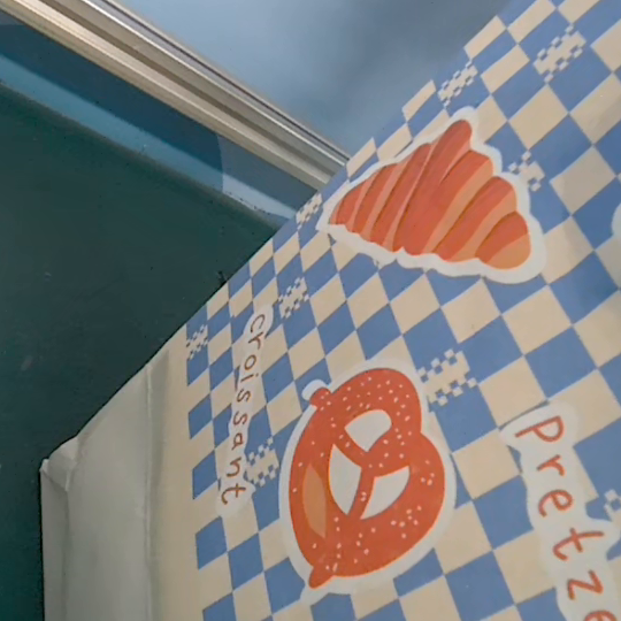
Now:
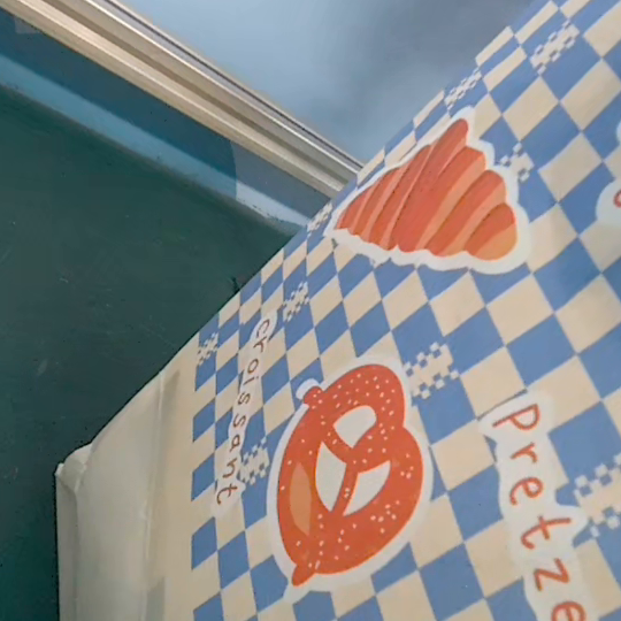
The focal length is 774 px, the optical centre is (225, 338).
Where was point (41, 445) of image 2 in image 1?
[26, 441]
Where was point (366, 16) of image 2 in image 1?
[352, 7]
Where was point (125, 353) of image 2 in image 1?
[112, 348]
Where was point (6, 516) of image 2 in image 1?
out of view
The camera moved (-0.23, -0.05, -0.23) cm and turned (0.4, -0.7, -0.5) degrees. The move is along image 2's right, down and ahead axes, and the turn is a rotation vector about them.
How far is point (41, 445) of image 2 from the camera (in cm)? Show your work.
In image 1: (26, 441)
Lens distortion: small, but non-square pixels can throw off triangulation
Depth ≈ 33.8 cm
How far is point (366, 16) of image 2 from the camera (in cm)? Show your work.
In image 1: (352, 7)
Lens distortion: small, but non-square pixels can throw off triangulation
Depth ≈ 56.1 cm
